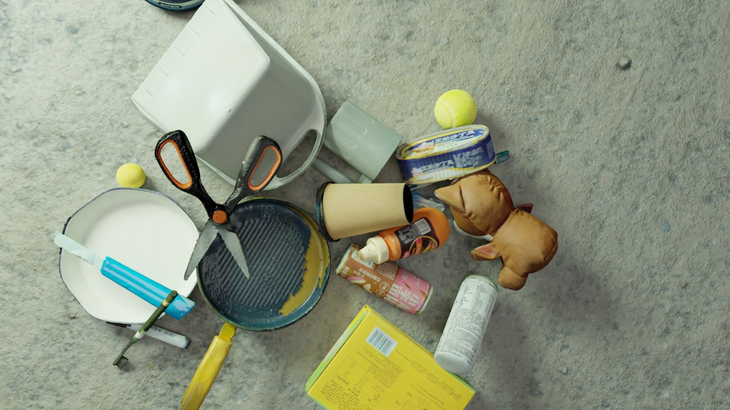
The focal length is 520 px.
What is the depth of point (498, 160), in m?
0.84
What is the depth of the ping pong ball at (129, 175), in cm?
79.3
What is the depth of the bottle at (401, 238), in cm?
79.4
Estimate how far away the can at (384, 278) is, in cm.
81.3
